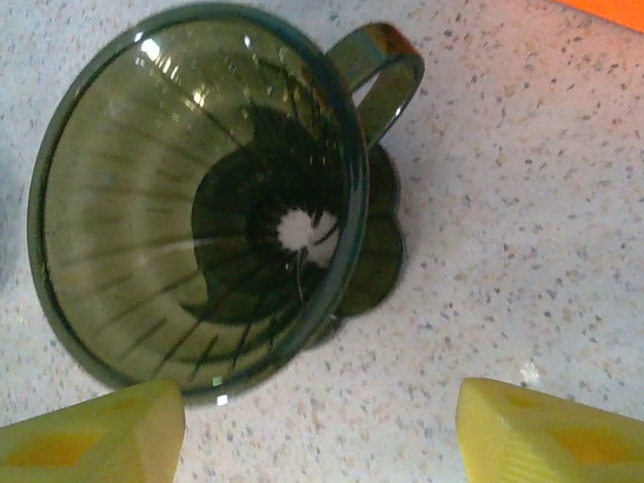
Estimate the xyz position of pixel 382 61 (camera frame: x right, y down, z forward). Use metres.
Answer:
(0.014, -0.043, 0.110)

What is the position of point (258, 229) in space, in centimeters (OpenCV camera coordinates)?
(-2.6, -0.5, 18.9)

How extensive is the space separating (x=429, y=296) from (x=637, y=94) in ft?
0.322

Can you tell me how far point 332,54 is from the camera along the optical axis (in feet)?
0.372

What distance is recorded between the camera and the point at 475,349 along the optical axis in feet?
0.546

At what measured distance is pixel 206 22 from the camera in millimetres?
121

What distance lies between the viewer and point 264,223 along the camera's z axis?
0.627 feet

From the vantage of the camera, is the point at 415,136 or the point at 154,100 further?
the point at 415,136

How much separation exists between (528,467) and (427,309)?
4.27 inches

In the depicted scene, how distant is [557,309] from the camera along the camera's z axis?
6.23 inches

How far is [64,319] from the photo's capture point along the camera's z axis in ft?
0.424

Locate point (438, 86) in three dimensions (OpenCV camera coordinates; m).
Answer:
(0.046, -0.061, 0.180)

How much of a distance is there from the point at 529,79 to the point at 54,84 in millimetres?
249

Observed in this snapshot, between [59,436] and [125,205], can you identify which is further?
[125,205]

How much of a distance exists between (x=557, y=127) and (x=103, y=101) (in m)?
0.152

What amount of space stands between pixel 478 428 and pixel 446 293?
0.090 meters

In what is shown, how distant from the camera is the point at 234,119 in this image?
0.152 meters

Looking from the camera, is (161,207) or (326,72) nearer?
(326,72)

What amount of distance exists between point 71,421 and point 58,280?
7.5 cm

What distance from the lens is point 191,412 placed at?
20.6 centimetres

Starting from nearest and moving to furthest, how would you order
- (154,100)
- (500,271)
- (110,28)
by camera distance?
(154,100), (500,271), (110,28)

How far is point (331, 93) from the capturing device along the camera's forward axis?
0.105m

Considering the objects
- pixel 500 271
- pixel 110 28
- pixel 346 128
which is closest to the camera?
pixel 346 128
